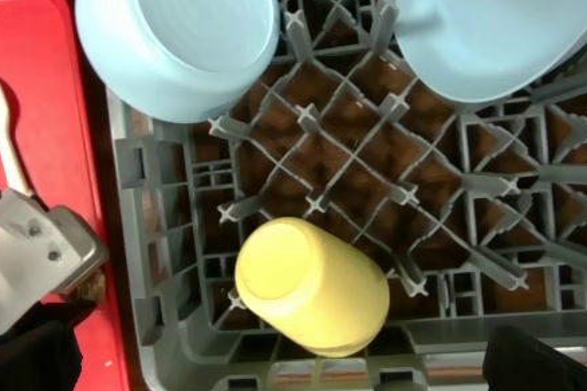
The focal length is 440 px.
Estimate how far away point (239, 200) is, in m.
0.279
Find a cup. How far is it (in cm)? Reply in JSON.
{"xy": [311, 284], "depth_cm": 22.7}
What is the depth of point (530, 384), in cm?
7.9
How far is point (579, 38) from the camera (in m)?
0.164
